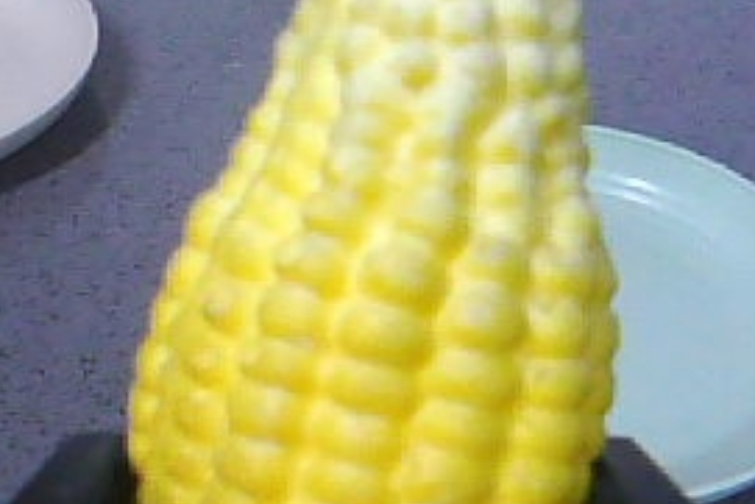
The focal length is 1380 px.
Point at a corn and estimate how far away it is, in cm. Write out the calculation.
Location: (366, 419)
Endpoints: (151, 332), (612, 370)
Apparent size = sqrt((612 - 151)^2 + (370 - 332)^2) = 463 px
Physical size: about 3.7 cm
Depth = focal length * physical size / apparent size = 1380 * 3.7 / 463 = 11.0 cm
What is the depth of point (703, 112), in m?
0.636
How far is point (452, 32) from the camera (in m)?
0.103
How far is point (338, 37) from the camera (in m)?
0.106
